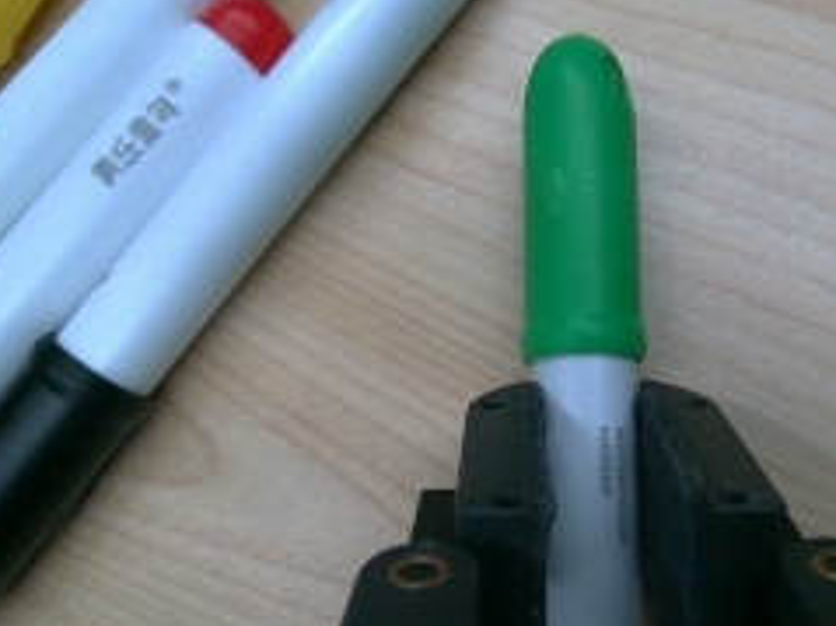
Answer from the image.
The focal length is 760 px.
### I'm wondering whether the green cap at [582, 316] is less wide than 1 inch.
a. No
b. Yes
b

